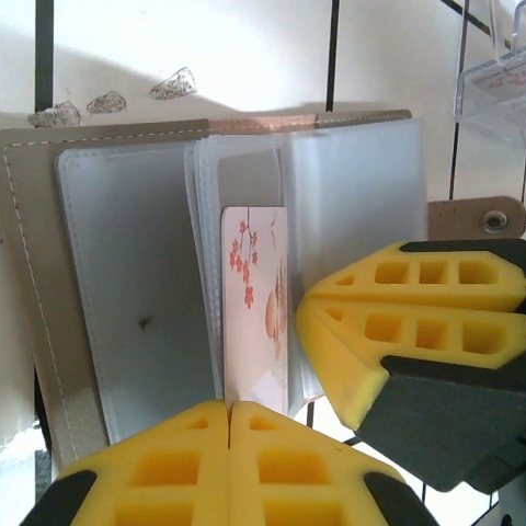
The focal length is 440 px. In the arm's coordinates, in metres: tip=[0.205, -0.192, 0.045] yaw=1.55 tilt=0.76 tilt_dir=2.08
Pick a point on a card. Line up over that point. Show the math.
Card: pixel (253, 230)
Spot straight below the gripper: (153, 380)
Offset right in the image: about 0.019 m
Offset up in the image: about 0.040 m
Image right, in the arm's axes = (cos(yaw), sin(yaw)) = (cos(1.55), sin(1.55)) = (0.021, 1.000)
Image up, in the arm's axes = (-sin(yaw), cos(yaw)) = (-1.000, 0.021)
Move = offset right * image right + offset up * image up = 0.019 * (0.021, 1.000) + 0.040 * (-1.000, 0.021) = (-0.040, 0.020) m
Target = tip + move = (0.205, -0.192) + (-0.040, 0.020) = (0.165, -0.172) m
Distance to move = sqrt((-0.040)^2 + 0.020^2) = 0.045 m
Lined up before moving (within 0.02 m)? 0.045 >= 0.02, so no
